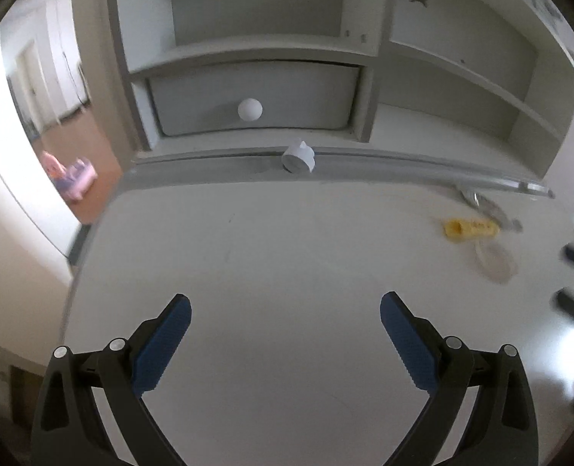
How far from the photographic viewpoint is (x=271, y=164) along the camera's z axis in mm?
215

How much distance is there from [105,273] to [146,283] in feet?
0.150

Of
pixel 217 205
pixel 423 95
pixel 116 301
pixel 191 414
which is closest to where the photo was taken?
pixel 191 414

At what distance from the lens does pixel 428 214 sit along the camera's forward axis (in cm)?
18.7

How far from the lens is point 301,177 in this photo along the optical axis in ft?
0.684

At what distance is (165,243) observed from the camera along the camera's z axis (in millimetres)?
166

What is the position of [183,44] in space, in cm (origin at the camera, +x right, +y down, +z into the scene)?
(-14.3, -26.3, 22.3)

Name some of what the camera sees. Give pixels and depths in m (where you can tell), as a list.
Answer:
- yellow wrapper (471, 230): 0.174 m
- white desk (275, 249): 0.165 m
- pink toy (73, 173)
- round clear plastic lid (496, 262)
- crumpled clear wrapper (488, 207)

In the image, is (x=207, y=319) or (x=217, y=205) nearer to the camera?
(x=207, y=319)

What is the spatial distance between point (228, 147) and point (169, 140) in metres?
0.076

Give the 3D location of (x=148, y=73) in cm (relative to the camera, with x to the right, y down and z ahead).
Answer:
(-13.1, -15.2, 15.6)

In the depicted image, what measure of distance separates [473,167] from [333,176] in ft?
0.737

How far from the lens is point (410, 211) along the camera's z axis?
0.189 meters

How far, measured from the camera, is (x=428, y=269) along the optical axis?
0.509 ft

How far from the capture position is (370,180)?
210mm

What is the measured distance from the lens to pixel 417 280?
0.151 m

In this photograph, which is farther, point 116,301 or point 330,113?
point 330,113

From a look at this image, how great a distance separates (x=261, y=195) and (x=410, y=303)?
14.4cm
